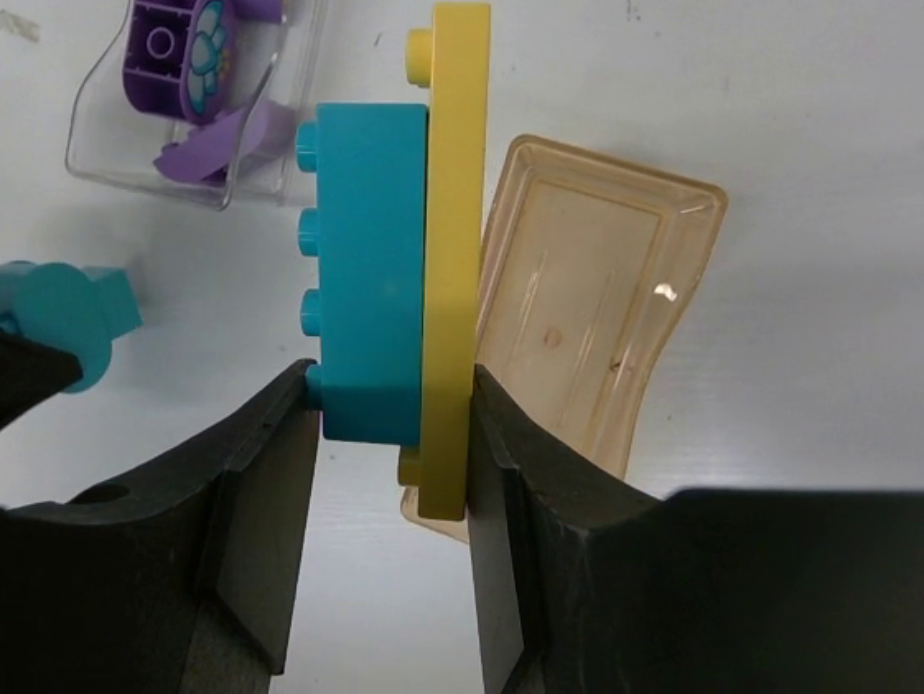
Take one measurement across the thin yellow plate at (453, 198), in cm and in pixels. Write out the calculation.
True size: about 9.4 cm
Edges: (439, 519), (449, 2)
Size in pixels = sqrt((449 - 439)^2 + (519 - 2)^2) = 517 px
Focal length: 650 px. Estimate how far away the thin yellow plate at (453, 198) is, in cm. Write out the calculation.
Distance from the camera = focal length * true size / size in pixels = 650 * 9.4 / 517 = 11.8 cm
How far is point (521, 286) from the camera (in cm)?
30.7
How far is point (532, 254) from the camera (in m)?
0.30
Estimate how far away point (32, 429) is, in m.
0.37
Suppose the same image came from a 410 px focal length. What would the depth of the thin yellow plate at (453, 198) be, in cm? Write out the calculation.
Distance from the camera = focal length * true size / size in pixels = 410 * 9.4 / 517 = 7.5 cm
